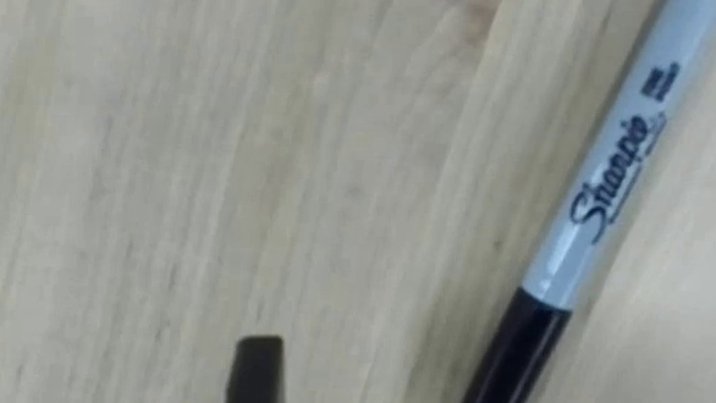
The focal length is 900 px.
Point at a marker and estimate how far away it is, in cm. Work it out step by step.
Pixel: (604, 188)
Opposite edges: (573, 180), (625, 207)
Size in the image = √((625 − 573)² + (207 − 180)²) = 59 px
True size ≈ 1.2 cm
Depth = focal length × true size ÷ size in the image = 900 × 1.2 ÷ 59 = 18.3 cm
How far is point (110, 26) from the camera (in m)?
0.187
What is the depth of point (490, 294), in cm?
20.2
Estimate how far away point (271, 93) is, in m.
0.190
